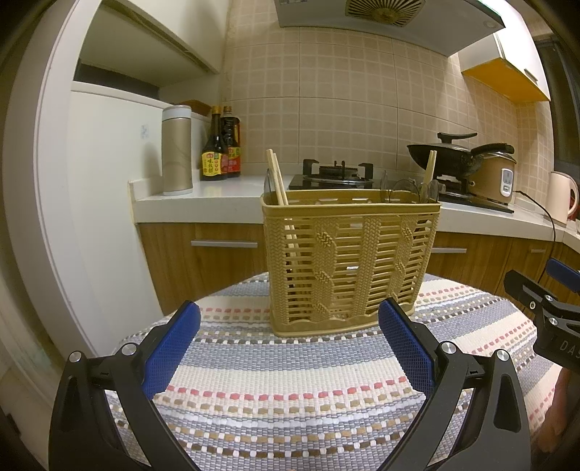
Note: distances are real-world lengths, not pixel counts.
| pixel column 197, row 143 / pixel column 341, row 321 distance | 28.9 in. |
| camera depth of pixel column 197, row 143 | 26.9 in. |
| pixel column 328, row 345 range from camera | 8.3 in. |
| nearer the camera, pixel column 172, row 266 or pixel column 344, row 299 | Pixel column 344, row 299. |
